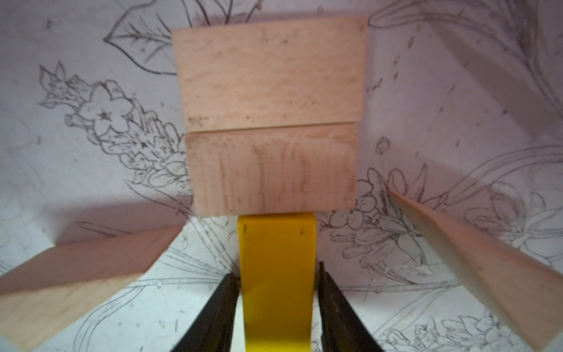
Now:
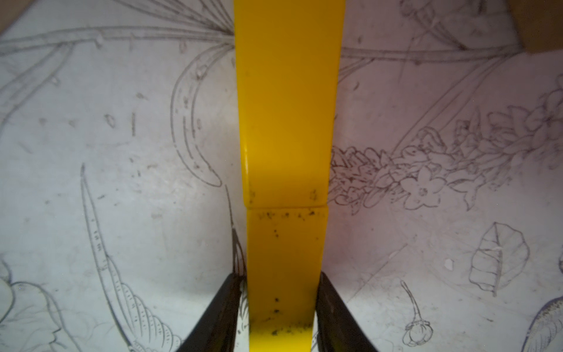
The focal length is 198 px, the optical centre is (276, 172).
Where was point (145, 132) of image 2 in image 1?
[183, 330]
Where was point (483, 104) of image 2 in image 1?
[436, 315]
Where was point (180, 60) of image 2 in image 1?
[208, 293]
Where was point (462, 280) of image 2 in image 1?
out of view
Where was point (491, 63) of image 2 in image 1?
[437, 291]
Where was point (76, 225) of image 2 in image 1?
out of view
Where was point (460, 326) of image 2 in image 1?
out of view
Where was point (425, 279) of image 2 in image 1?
out of view
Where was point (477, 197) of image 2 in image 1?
out of view
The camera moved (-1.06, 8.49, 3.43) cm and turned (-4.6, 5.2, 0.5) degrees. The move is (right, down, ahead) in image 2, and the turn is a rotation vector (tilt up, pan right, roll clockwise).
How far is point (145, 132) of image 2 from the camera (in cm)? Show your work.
Match in image 1: (183, 330)
Lens distortion: small, but non-square pixels can throw off triangulation
Depth by eye ~ 7.3 cm
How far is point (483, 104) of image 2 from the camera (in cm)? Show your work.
Match in image 1: (436, 315)
Lens distortion: small, but non-square pixels can throw off triangulation
Depth by eye ~ 8.0 cm
